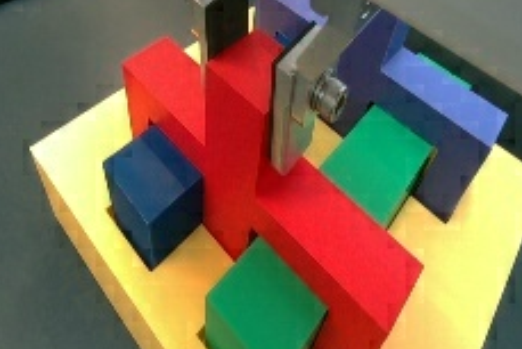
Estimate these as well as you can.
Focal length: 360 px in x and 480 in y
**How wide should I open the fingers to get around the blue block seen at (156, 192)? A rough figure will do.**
2 in

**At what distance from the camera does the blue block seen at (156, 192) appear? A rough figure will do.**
6 in

